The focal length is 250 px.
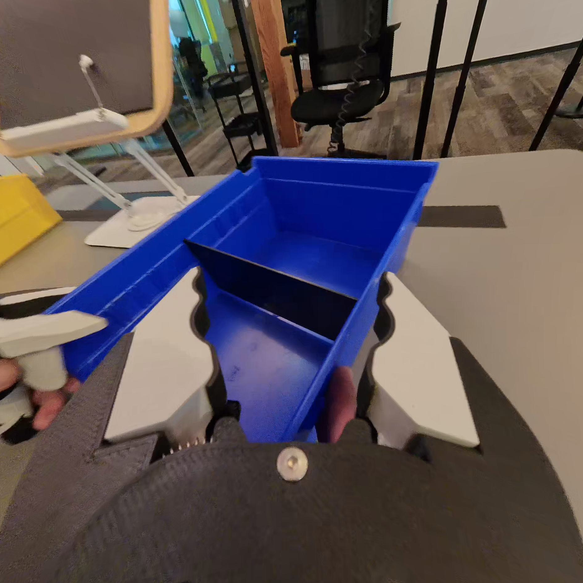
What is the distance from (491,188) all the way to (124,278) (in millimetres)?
453

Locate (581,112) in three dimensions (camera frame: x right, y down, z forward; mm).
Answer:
(2101, -1297, 1810)

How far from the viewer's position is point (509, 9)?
8.844 feet

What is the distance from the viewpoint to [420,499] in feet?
0.15

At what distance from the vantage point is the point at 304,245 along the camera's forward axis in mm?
333

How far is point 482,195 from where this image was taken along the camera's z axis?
33.4 centimetres

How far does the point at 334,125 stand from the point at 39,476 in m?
1.89

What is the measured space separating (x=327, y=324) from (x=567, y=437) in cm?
16.9

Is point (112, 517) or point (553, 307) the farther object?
point (553, 307)

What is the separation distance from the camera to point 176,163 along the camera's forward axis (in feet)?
9.97

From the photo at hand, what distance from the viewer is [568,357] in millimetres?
188

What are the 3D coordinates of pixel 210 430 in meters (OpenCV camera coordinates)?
(-0.024, 0.042, 0.075)

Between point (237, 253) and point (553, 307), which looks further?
point (237, 253)

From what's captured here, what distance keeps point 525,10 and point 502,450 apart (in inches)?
185.18

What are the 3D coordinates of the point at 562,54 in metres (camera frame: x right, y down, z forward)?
(2.992, -2.626, 2.762)

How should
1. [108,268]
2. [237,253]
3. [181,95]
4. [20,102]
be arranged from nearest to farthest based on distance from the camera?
[108,268], [237,253], [20,102], [181,95]

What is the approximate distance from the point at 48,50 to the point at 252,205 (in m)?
0.35

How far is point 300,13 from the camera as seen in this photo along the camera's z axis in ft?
16.13

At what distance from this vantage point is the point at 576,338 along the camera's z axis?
0.20 metres

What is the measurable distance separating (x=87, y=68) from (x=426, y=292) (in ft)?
1.62

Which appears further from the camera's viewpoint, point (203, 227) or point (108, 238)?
point (108, 238)

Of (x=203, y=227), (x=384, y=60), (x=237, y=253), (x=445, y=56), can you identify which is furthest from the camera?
(x=445, y=56)

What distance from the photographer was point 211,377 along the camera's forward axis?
0.234ft
